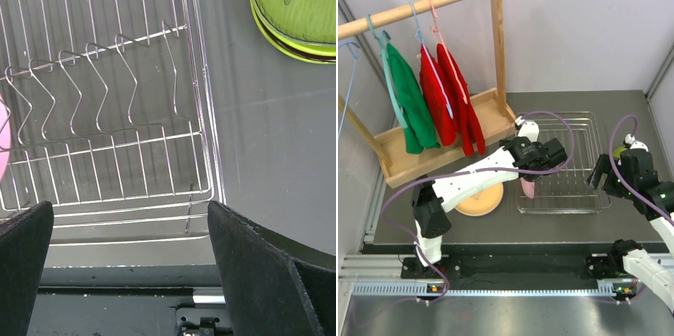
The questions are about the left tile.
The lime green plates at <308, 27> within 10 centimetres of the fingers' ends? No
